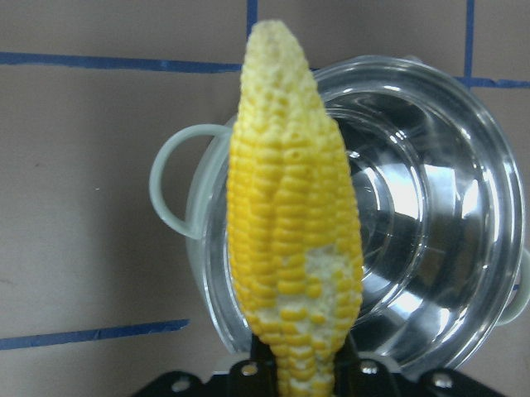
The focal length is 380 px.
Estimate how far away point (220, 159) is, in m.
0.233
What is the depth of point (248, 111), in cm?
11.1
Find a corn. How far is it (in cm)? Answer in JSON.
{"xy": [295, 252], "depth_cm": 10.8}
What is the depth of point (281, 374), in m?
0.117
